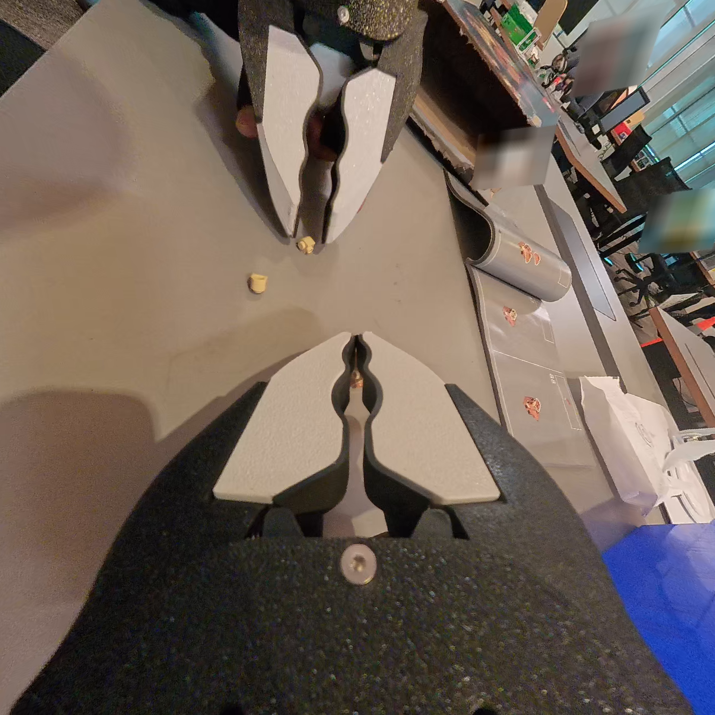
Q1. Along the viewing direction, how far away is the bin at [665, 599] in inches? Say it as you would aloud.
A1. Six inches.

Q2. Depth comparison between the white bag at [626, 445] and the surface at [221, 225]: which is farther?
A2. The white bag at [626, 445].

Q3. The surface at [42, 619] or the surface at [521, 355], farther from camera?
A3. The surface at [521, 355].

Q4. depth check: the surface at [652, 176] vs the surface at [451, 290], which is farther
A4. The surface at [652, 176].

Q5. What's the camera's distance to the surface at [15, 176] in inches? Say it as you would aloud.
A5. Five inches.

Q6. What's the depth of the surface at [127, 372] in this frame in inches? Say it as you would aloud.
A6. Five inches.

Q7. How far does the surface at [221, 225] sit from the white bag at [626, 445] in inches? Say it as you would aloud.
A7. Fifteen inches.

